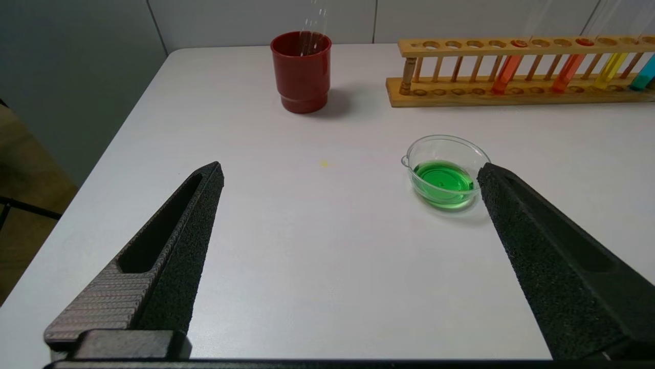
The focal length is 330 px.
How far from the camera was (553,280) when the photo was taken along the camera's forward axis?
8.1 cm

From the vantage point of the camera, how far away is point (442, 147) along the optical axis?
38.2cm

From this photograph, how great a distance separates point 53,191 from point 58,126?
886 millimetres

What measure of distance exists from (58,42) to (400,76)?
0.668 meters

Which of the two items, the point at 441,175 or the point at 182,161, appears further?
the point at 182,161

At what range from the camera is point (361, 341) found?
0.269 m

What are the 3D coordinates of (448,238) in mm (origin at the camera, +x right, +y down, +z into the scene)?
(125, 57, 333)

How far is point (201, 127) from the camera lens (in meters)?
0.463

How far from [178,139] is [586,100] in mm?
594

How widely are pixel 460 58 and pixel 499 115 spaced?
9.9cm

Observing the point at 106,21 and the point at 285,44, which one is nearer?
the point at 285,44

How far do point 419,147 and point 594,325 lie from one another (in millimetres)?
315

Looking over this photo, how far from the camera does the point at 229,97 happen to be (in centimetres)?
51.0

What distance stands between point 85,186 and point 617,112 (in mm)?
719

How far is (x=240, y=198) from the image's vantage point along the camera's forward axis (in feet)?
1.227

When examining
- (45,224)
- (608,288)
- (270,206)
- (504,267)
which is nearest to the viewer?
(608,288)

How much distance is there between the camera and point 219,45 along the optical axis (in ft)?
2.105

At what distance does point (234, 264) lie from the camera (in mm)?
318

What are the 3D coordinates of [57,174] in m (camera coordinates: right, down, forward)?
(-1.260, -0.035, 1.543)

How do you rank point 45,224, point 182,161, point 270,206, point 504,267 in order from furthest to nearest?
1. point 45,224
2. point 182,161
3. point 270,206
4. point 504,267

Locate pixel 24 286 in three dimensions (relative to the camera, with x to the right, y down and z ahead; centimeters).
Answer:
(-28.1, 9.8, 30.7)

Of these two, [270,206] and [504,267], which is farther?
[270,206]

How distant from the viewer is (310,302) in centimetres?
29.2
